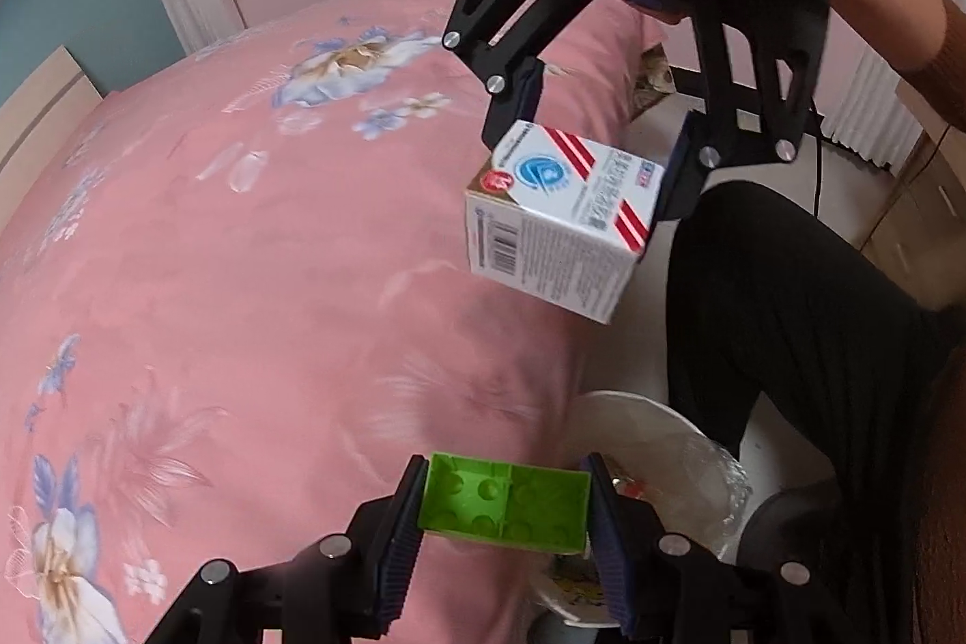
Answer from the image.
what length is the green toy brick seen at column 517, row 506
I need it in centimetres. I'd say 4.2 centimetres.
If I'm looking through this camera, how far away is the green toy brick seen at column 517, row 506, in centimetres? Its depth is about 10.1 centimetres.
